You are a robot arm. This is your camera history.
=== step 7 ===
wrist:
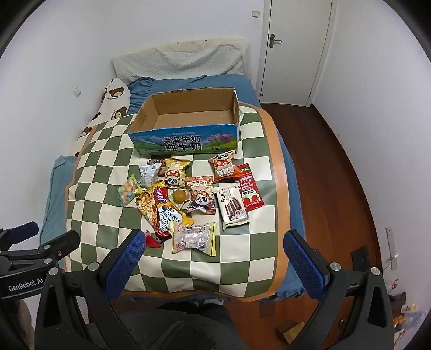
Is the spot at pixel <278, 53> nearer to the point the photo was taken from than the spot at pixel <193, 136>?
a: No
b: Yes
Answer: a
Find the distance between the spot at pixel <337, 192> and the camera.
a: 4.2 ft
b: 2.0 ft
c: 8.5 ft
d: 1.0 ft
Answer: a
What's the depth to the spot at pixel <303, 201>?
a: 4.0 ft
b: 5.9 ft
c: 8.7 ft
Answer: a
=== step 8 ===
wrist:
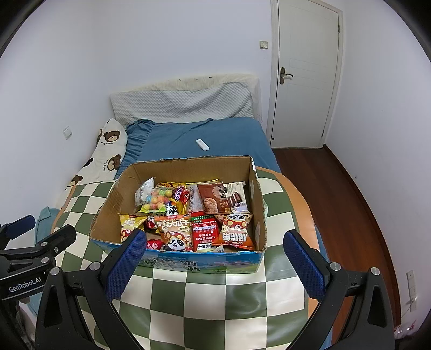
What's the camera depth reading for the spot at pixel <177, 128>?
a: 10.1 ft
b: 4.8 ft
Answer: b
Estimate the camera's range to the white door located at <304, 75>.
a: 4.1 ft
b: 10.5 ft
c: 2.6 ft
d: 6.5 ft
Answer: a
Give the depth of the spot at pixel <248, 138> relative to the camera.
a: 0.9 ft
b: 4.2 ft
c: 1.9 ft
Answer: b
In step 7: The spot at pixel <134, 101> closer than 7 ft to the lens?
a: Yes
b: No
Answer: a
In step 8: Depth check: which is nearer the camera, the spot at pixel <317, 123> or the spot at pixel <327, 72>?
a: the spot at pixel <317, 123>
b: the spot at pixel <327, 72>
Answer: b
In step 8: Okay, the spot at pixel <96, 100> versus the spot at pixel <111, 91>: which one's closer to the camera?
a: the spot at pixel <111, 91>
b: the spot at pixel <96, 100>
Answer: b
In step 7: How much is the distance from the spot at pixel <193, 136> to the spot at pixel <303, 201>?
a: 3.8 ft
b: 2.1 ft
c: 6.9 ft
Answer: a
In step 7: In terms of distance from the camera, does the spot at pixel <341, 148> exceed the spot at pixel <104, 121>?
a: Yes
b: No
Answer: a
